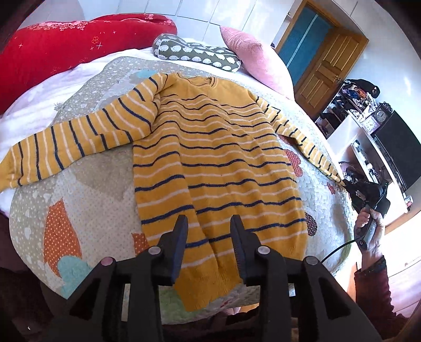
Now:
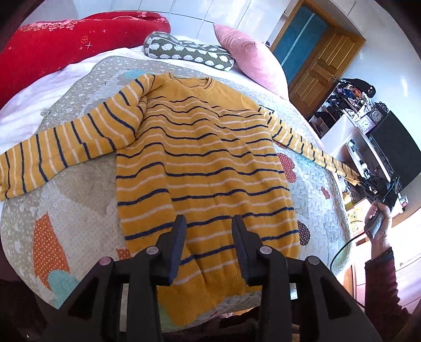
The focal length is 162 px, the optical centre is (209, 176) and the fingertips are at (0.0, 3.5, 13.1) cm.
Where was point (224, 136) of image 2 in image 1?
[234, 131]
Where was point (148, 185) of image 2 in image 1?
[165, 172]
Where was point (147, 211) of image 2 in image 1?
[164, 196]
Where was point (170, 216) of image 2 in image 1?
[187, 199]
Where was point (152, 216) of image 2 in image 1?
[169, 200]
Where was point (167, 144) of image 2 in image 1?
[181, 137]
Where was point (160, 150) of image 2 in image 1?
[176, 141]
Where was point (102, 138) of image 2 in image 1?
[119, 131]
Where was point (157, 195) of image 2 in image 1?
[174, 181]
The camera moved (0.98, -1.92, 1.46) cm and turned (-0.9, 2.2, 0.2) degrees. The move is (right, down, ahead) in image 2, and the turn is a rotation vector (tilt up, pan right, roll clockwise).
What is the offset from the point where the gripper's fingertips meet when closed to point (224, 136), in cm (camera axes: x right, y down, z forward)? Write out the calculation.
Same point in image 1: (234, 131)
Lens distortion: small
Without the rotation = (234, 131) rotated by (0.9, -2.2, -0.2) degrees = (228, 128)
Parallax in y = 128 − 136 = -8 px, too small to triangulate
Depth by eye ≈ 31.0 cm
Right of the camera ≈ 3.0 cm
Down from the camera ≈ -8.0 cm
From the fingertips = (right, down, depth) − fingertips = (3.0, -8.0, 31.0) − (0.0, 3.5, 13.1) = (3.0, -11.5, 17.9) cm
Is that point where the fingertips would close? no
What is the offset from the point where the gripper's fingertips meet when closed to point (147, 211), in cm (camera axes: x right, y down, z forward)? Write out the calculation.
Same point in image 1: (164, 196)
Lens distortion: too large to triangulate
Depth by eye ≈ 17.9 cm
Right of the camera ≈ -7.3 cm
Down from the camera ≈ 4.1 cm
From the fingertips = (right, down, depth) − fingertips = (-7.3, 4.1, 17.9) − (0.0, 3.5, 13.1) = (-7.3, 0.6, 4.8) cm
Is that point where the fingertips would close? no
